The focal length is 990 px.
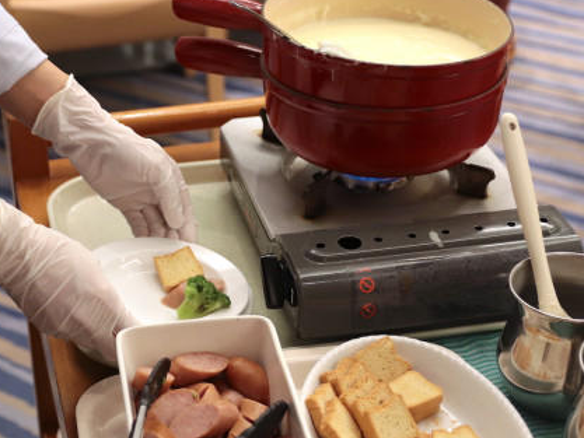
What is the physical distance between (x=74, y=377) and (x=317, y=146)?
38 cm

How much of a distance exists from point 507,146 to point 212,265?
382 millimetres

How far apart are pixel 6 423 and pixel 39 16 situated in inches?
41.4

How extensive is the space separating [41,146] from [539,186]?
1.91 metres

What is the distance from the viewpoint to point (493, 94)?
45.3 inches

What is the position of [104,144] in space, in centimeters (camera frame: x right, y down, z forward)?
(-25, -10, 129)

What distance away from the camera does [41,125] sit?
1.31 m

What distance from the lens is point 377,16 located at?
4.39 feet

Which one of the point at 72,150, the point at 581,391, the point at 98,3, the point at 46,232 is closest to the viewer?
the point at 581,391

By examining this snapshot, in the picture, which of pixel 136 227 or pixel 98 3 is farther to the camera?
pixel 98 3

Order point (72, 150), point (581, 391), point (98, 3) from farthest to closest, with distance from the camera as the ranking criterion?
point (98, 3) > point (72, 150) > point (581, 391)

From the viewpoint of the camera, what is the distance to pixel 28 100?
1.31 meters

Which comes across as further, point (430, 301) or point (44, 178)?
point (44, 178)

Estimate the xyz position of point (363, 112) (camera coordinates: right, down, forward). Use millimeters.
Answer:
(79, -118, 1114)

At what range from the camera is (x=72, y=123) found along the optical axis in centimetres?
129

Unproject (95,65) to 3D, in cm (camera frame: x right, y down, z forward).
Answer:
(-69, -55, 350)

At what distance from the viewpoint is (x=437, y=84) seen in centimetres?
109

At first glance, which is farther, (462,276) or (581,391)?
(462,276)

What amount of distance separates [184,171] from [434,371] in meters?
0.57

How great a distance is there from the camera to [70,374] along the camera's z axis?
3.54 ft

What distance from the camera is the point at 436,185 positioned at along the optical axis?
1.28 meters

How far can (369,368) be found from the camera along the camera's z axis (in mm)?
1028

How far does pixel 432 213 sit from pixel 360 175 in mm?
110
